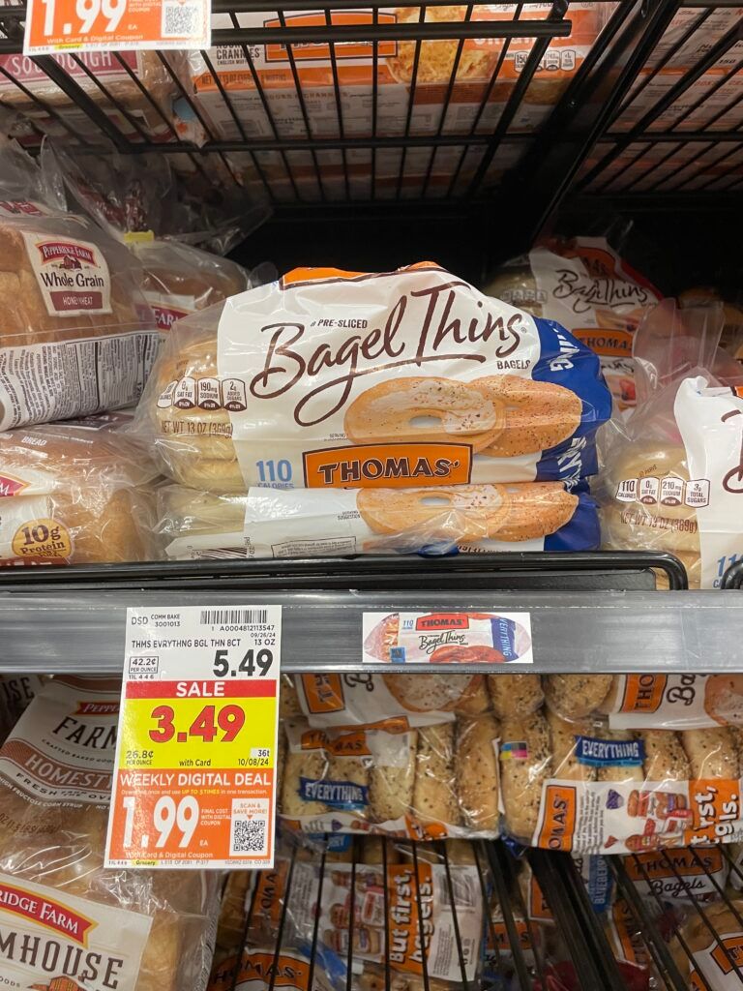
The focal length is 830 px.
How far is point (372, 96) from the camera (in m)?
0.518
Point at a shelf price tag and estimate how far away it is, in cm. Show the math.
Position in the image: (197, 738)
Endpoints: (183, 865), (211, 606)
Apparent size = √((211 - 183)² + (865 - 606)²) = 261 px
Real size ≈ 12.3 cm
Distance from the camera = focal length · real size / apparent size = 830 · 12.3 / 261 = 39.1 cm
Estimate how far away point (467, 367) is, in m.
0.443
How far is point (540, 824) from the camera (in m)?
0.546
